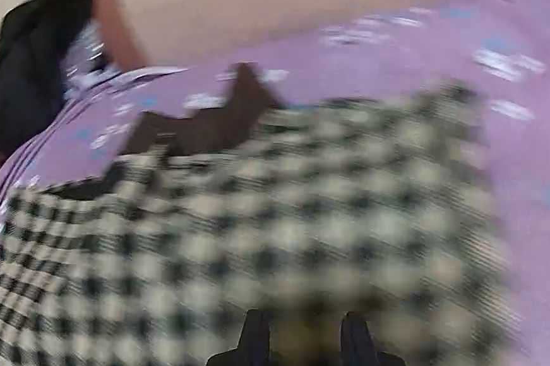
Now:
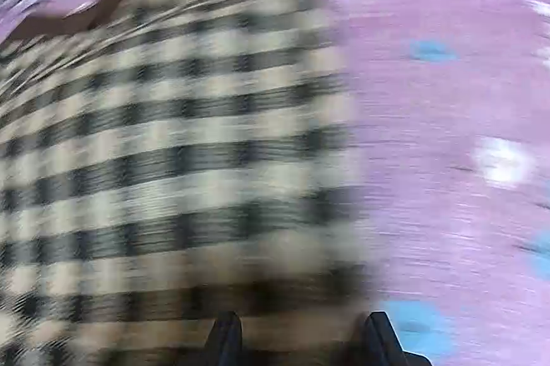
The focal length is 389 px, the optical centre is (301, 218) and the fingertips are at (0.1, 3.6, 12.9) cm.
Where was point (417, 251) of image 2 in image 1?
out of view
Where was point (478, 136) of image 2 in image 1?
out of view
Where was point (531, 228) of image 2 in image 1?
out of view
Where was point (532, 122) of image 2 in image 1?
out of view
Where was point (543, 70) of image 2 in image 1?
out of view
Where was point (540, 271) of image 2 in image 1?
out of view
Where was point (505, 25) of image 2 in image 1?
out of view
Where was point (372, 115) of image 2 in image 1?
[520, 284]
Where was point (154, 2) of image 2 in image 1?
[292, 125]
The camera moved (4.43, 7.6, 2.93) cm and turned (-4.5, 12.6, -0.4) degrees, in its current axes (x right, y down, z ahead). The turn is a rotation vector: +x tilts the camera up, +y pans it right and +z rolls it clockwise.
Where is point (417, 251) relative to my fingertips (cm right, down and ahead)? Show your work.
Same point in image 1: out of view, so can't triangulate
Estimated depth ≈ 15.3 cm
Right of the camera = (x − centre x) × depth ÷ focal length = (417 − 301) × 15.3 ÷ 389 = 4.6 cm
Down from the camera = (y − centre y) × depth ÷ focal length = (251 − 218) × 15.3 ÷ 389 = 1.3 cm
Offset = (right, down, depth) − fingertips = (4.6, 1.3, 15.3) − (0.1, 3.6, 12.9) = (4.5, -2.3, 2.4) cm
Would closing now pinch that exact spot? no
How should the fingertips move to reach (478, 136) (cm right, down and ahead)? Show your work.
Same point in image 1: out of view, so can't triangulate
Estimated depth ≈ 17.6 cm
Right of the camera ≈ 8.8 cm
Down from the camera ≈ -4.1 cm
Offset = (right, down, depth) − fingertips = (8.8, -4.1, 17.6) − (0.1, 3.6, 12.9) = (8.7, -7.7, 4.7) cm
Would closing now pinch that exact spot? no
